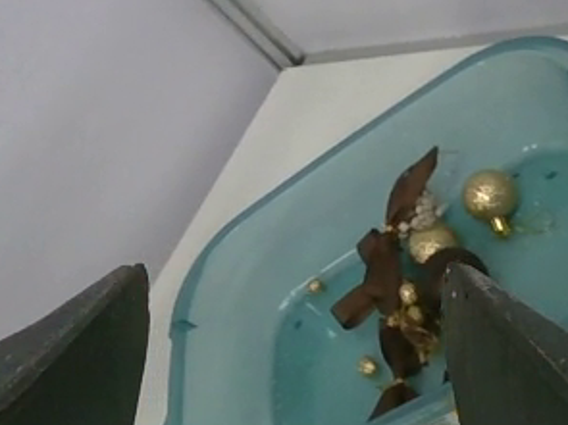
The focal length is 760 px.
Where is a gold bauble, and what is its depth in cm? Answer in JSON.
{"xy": [490, 193], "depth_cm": 52.3}
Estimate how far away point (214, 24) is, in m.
0.88
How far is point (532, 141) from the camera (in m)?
0.55
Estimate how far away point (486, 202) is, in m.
0.52
